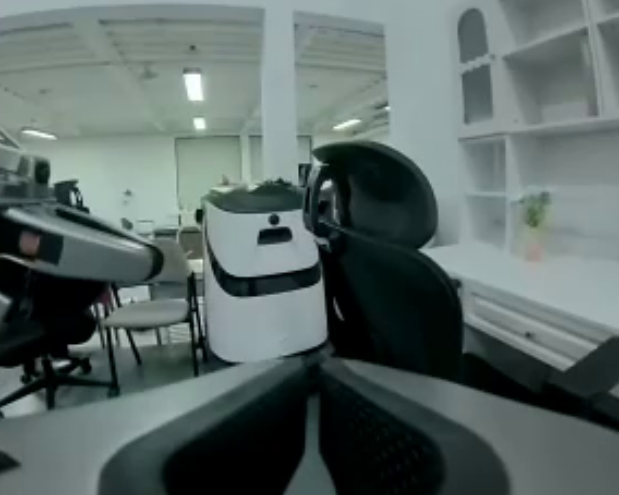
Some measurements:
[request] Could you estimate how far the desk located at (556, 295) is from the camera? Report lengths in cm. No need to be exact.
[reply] The camera is 80 cm from the desk located at (556, 295).
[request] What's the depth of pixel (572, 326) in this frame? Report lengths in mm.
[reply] 686 mm.
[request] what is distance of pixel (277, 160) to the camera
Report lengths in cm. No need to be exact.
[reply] 226 cm, roughly.
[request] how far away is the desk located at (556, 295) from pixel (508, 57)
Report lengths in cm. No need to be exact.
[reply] Around 96 cm.
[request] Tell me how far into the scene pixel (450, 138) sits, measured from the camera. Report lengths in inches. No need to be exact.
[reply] 69 in.
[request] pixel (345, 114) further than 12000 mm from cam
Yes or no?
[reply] no
